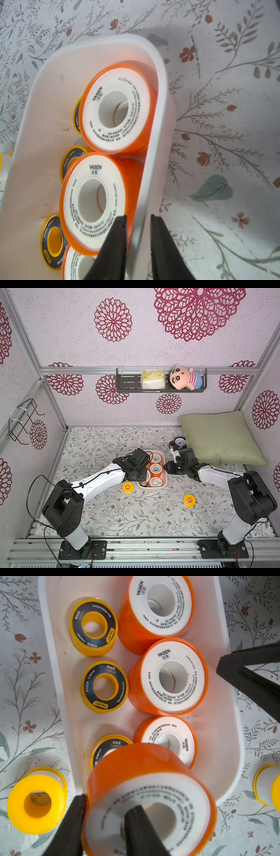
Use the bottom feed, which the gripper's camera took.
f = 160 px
How far from the camera would you say the spot at pixel (78, 594) is?
(1) 31 centimetres
(2) 17 centimetres

2

How far from the camera would you say the box at (235, 721) is?
(1) 25 centimetres
(2) 35 centimetres
(3) 18 centimetres

3

How far from the camera would you say the spot at pixel (160, 593) is?
(1) 33 centimetres
(2) 64 centimetres
(3) 17 centimetres

3

